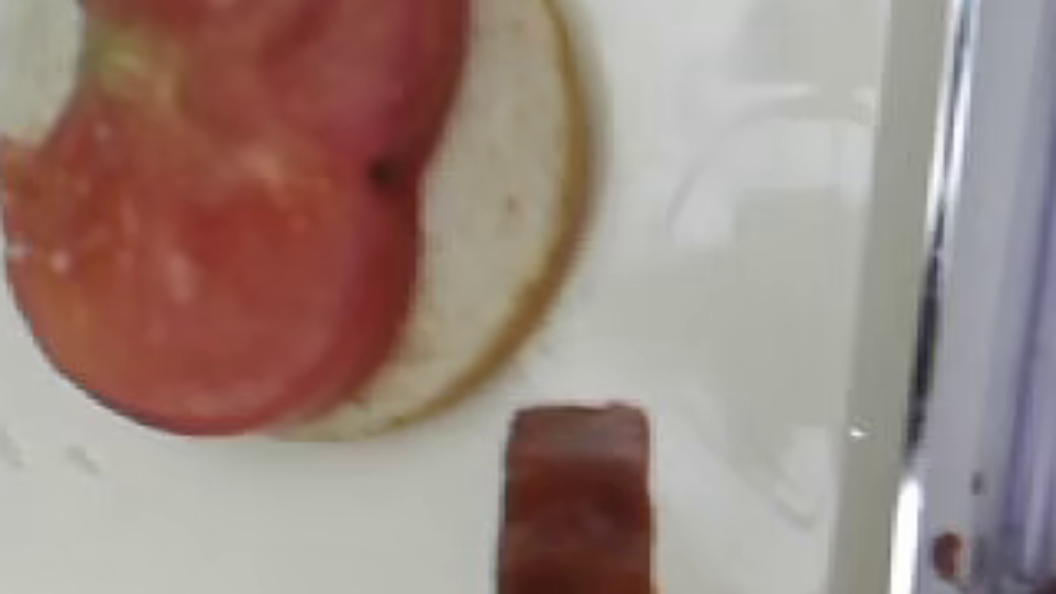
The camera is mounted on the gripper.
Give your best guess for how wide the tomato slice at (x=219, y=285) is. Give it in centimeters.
~4 centimeters.

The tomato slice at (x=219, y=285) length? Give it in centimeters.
~6 centimeters.

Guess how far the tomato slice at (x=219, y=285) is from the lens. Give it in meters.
~0.23 meters.

